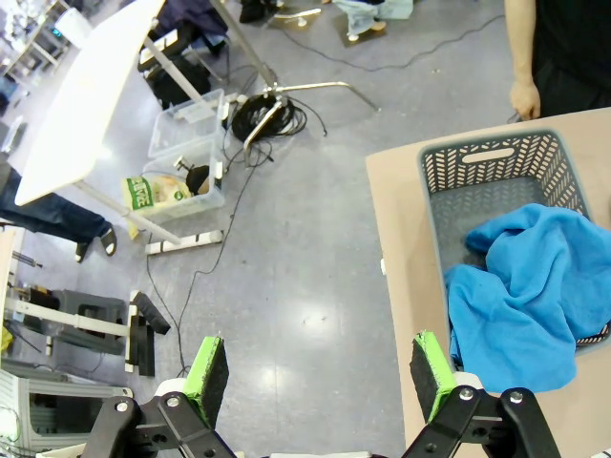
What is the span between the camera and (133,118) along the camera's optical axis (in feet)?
8.32

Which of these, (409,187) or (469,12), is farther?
(469,12)

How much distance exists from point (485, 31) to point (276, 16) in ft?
4.93

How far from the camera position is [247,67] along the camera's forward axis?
7.102ft

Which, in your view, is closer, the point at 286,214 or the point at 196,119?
the point at 286,214

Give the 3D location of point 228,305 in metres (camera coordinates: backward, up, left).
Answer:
(-1.579, -0.356, 0.367)

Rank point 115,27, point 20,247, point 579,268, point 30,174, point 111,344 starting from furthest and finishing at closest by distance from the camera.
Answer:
point 20,247 > point 111,344 > point 115,27 > point 30,174 > point 579,268

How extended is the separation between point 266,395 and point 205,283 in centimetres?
62.9

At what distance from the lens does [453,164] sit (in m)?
0.47

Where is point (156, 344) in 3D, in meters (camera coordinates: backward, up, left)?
(-1.645, -0.606, 0.795)

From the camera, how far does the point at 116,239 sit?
80.35 inches

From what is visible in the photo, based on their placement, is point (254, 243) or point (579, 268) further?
point (254, 243)

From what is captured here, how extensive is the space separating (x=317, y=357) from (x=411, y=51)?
1.70 metres

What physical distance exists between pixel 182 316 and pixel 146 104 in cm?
186.7

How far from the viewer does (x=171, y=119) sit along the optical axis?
7.026 ft

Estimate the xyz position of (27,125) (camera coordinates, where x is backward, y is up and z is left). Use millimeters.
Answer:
(-3586, 1486, 3962)

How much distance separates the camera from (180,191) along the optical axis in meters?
1.90

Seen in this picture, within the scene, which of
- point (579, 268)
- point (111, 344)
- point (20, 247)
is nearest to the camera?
point (579, 268)

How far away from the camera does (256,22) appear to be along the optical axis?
2.38 metres

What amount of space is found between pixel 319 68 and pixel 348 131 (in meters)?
0.55

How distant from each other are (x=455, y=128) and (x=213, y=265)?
136.2cm

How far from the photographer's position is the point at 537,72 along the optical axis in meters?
0.63

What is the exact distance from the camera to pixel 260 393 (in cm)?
137.9
